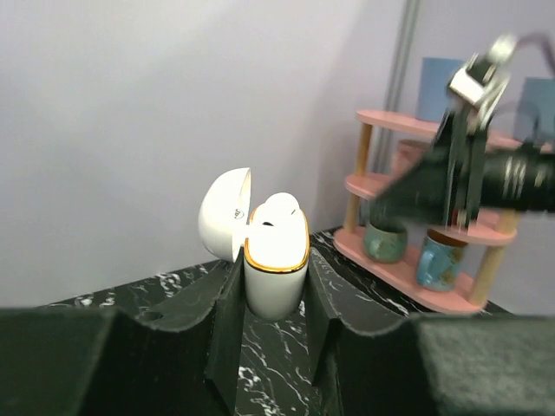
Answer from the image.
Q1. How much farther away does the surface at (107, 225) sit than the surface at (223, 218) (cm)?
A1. 53.2

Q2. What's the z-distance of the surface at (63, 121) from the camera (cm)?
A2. 53.8

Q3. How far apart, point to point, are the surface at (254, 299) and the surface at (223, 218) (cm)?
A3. 3.0

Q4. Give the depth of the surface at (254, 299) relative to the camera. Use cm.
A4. 11.8

